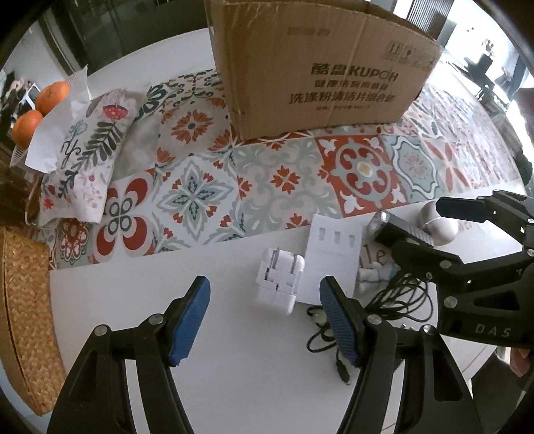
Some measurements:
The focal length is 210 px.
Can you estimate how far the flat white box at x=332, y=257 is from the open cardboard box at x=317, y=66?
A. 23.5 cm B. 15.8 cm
B. 15.8 cm

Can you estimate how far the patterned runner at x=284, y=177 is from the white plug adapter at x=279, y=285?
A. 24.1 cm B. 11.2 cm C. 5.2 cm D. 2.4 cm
B. 11.2 cm

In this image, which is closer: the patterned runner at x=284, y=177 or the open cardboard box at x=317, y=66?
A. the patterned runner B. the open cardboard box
B. the open cardboard box

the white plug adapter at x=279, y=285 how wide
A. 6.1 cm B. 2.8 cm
B. 2.8 cm

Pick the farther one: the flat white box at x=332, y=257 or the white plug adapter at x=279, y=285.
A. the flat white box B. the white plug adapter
A. the flat white box

